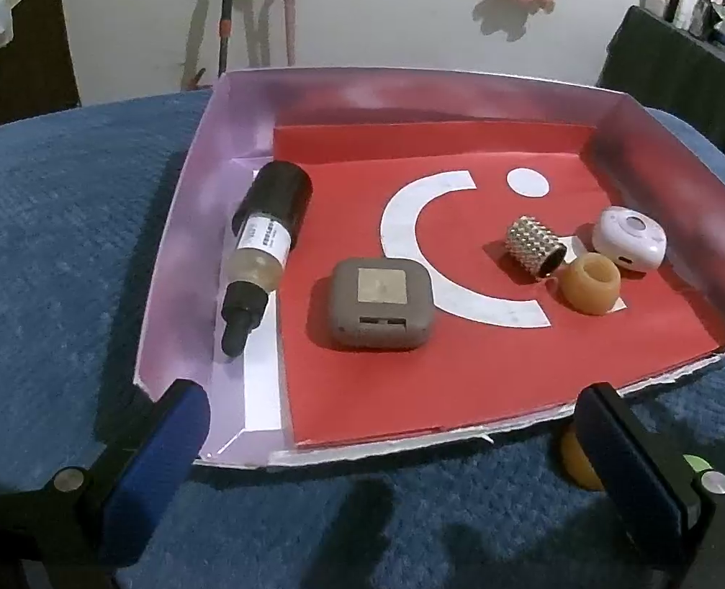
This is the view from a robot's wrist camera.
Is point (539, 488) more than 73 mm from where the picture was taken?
yep

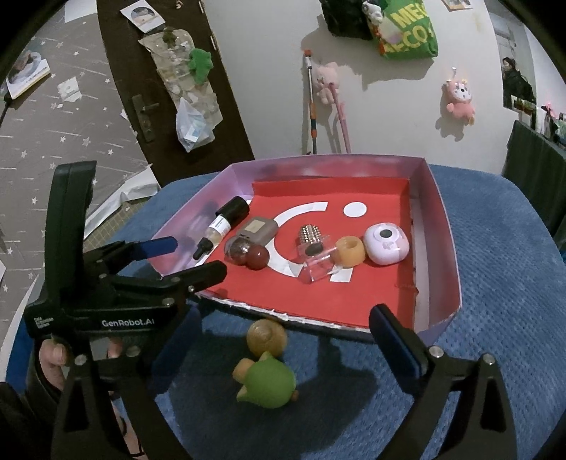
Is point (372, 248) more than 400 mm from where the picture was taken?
nope

